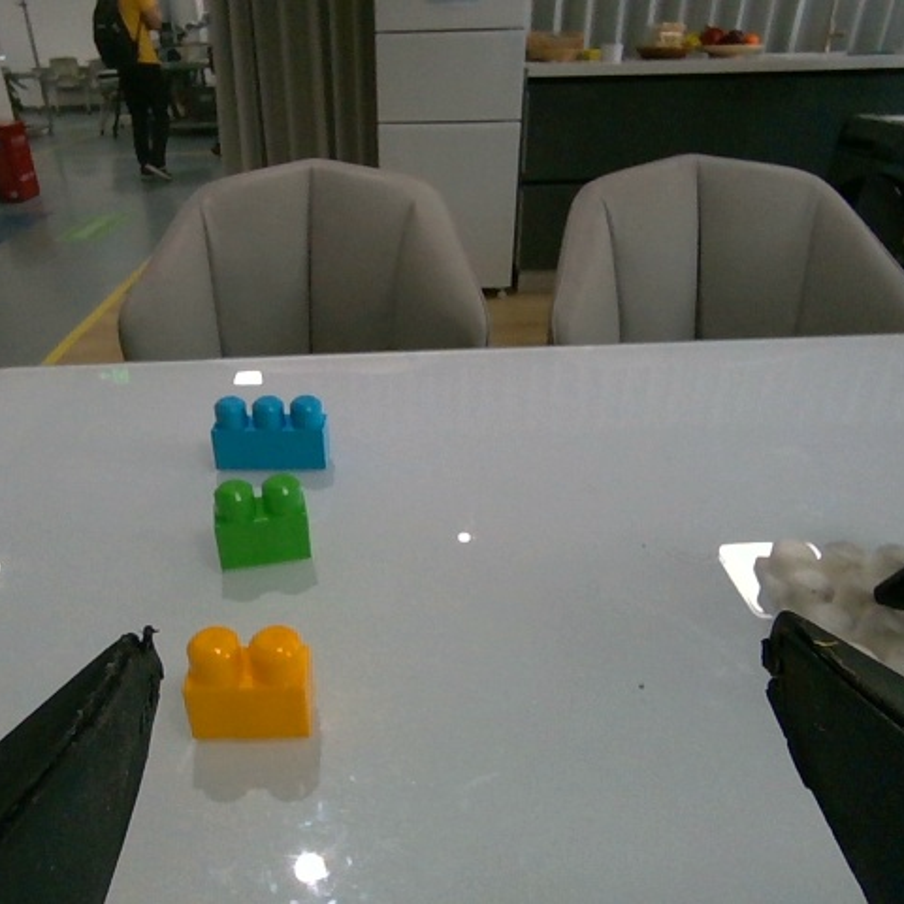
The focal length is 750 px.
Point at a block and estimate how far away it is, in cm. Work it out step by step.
Pixel: (249, 692)
Endpoints: (183, 682), (311, 682)
Span in the image = 311 − 183 = 128 px
Real span ≈ 6.5 cm
Distance = focal length × real span ÷ span in the image = 750 × 6.5 ÷ 128 = 38.1 cm
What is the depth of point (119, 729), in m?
0.087
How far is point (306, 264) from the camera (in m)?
0.991
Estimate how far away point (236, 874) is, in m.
0.337
